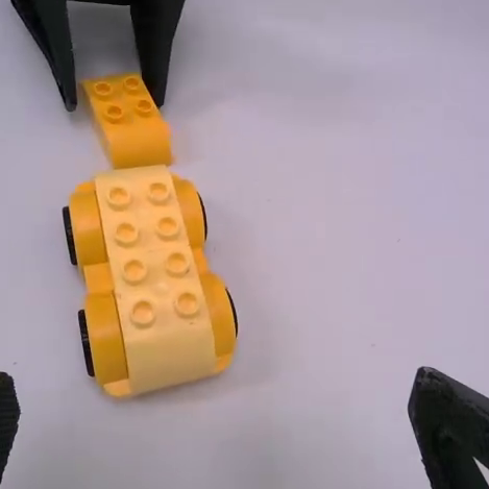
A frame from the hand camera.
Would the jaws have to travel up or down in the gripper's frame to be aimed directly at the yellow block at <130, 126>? up
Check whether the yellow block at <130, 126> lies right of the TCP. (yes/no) No.
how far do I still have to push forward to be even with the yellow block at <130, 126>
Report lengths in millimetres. 137
